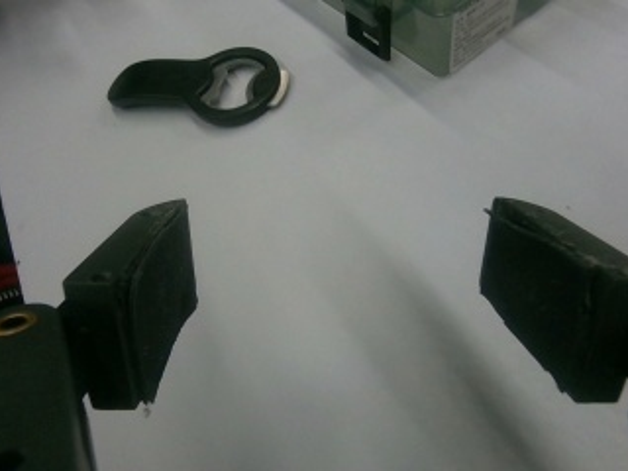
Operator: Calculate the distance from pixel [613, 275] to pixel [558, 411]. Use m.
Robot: approx 0.066 metres
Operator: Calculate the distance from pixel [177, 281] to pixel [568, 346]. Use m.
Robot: approx 0.075 metres
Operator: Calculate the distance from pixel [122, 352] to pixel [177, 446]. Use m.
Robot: approx 0.083 metres
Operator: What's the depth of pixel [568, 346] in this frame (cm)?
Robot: The depth is 7.5 centimetres.
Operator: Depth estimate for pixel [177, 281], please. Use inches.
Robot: The depth is 3.5 inches.
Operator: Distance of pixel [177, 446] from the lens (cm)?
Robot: Depth: 13.4 centimetres.
